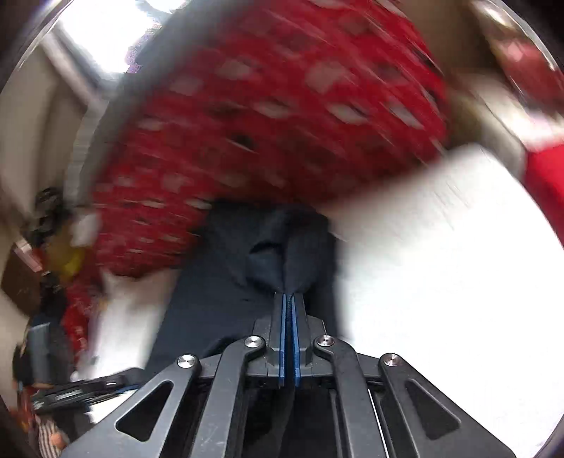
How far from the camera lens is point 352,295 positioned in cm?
17.9

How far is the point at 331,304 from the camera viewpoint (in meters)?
0.178

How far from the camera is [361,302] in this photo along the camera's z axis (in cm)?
16.9

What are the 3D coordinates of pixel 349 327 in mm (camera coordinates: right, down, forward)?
(54, 70, 162)

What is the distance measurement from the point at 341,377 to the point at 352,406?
13 mm

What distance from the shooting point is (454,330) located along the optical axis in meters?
0.110

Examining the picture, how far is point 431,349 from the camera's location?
0.370 feet

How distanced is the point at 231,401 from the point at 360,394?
0.038m

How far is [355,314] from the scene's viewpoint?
16.6 centimetres

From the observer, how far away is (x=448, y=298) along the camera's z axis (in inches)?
4.99

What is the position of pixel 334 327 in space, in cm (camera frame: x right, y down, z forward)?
(4.2, 7.0, 16.5)

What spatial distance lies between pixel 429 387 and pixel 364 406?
2.5cm

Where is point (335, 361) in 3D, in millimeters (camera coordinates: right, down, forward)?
(19, 43, 69)

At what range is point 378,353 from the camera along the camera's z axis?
13.5 cm

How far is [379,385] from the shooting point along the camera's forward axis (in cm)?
6.1
